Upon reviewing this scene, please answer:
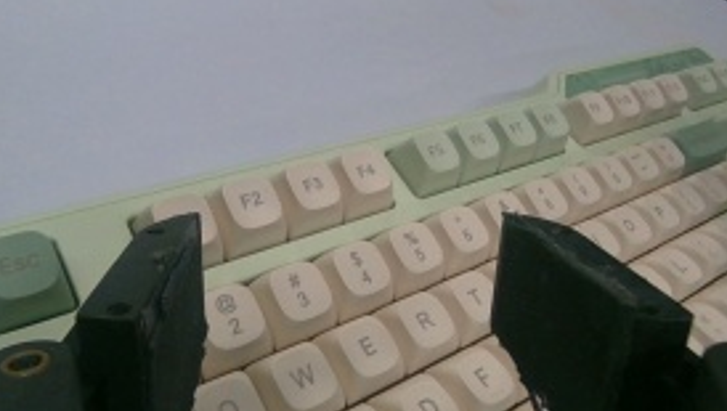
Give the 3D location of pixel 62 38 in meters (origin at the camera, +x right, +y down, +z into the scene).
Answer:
(-0.120, -0.067, 0.222)

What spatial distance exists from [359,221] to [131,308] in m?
0.101

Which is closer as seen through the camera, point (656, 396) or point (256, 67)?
point (656, 396)

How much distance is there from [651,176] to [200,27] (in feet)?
0.630

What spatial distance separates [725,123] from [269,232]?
223 millimetres

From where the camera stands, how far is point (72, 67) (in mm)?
213

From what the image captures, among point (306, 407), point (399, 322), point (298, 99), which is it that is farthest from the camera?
point (298, 99)

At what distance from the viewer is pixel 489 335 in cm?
15.9

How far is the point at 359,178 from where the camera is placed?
16.5 cm

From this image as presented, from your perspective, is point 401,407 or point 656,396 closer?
point 656,396

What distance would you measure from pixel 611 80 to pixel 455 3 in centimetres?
11.5

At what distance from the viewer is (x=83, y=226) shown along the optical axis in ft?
0.435

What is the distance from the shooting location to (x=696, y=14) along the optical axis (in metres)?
0.459

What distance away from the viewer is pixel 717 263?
20.7cm

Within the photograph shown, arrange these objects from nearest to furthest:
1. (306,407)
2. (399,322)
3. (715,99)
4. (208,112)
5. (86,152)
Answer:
1. (306,407)
2. (399,322)
3. (86,152)
4. (208,112)
5. (715,99)

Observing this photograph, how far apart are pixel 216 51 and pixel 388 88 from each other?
0.259ft

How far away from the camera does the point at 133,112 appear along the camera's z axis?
0.207 metres

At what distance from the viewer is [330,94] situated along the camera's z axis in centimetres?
25.4

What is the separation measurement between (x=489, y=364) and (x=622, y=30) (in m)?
0.322

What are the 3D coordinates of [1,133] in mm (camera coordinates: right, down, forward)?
(-121, -24, 181)

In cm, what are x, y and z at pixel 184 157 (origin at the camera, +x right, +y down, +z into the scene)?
(-6.4, -1.7, 20.1)

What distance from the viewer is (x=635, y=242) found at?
19.9 centimetres
